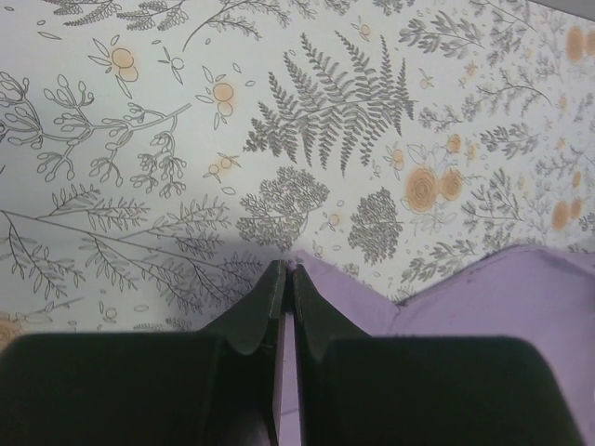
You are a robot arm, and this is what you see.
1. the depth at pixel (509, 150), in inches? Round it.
Approximately 15 inches
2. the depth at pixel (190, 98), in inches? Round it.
Approximately 8 inches
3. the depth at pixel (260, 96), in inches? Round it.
Approximately 9 inches
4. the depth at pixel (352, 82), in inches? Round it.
Approximately 11 inches
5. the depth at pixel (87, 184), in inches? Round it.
Approximately 8 inches
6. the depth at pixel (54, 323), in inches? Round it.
Approximately 8 inches
